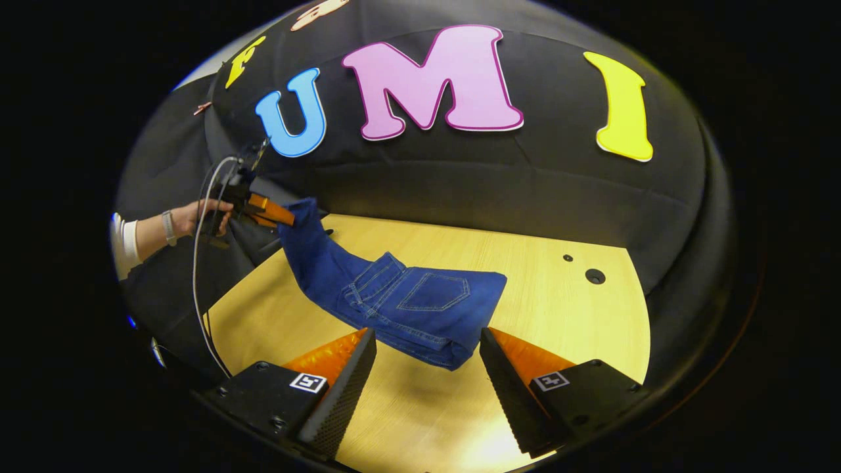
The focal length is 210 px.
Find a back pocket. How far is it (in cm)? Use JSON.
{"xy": [439, 291], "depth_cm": 40.5}
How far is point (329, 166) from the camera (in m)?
0.613
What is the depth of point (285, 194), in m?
0.890
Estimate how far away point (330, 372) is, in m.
0.081
